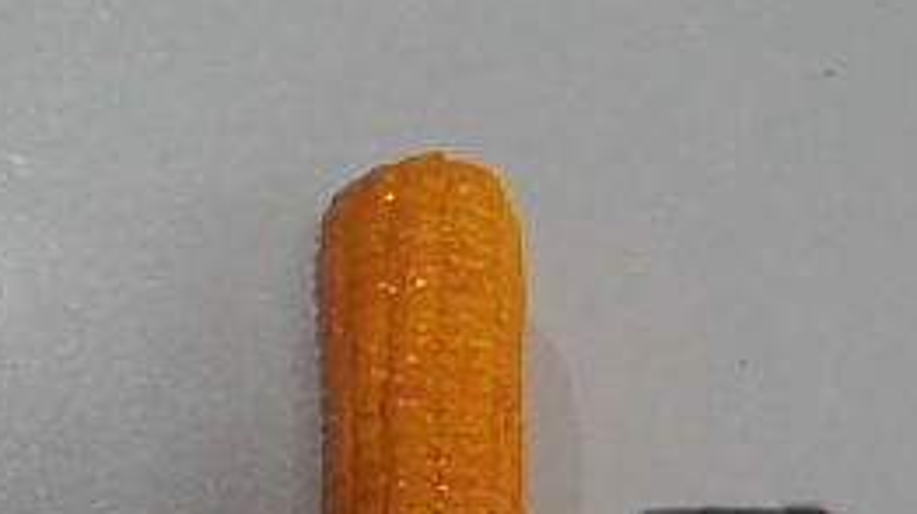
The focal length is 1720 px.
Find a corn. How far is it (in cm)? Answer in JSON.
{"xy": [421, 281], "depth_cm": 34.1}
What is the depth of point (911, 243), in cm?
39.7
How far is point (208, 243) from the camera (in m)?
0.40
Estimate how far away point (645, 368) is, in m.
0.38
